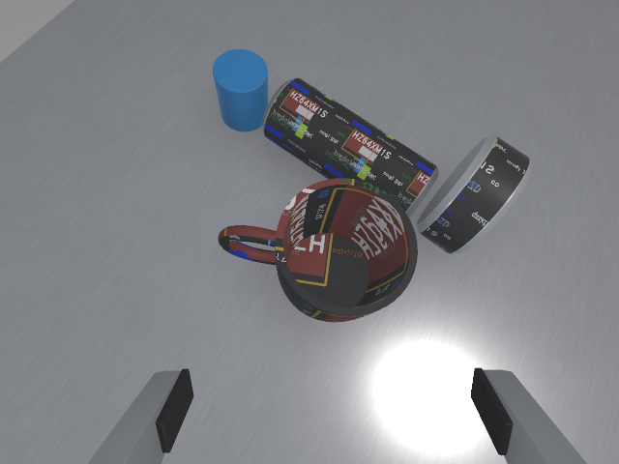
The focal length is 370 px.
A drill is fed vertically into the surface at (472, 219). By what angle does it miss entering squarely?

Approximately 51°.

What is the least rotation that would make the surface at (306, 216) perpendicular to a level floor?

Approximately 3°.

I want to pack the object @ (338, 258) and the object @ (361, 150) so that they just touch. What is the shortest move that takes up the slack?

Approximately 0.7 in.

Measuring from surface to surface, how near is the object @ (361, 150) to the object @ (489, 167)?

Approximately 0.3 in.

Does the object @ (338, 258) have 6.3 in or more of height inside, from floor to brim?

No.

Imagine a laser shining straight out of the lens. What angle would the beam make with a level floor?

Approximately 70°.

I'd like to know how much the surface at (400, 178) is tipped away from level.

Approximately 23°.

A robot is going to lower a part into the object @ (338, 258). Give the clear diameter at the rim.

Approximately 2.9 in.

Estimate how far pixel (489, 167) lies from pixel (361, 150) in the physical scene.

Approximately 3.3 in.

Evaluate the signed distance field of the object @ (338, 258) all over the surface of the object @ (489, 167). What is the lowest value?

Approximately 1.0 in.

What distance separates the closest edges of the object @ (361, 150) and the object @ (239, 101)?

Approximately 0.4 in.

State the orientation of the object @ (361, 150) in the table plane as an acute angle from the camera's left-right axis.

Approximately 35°.

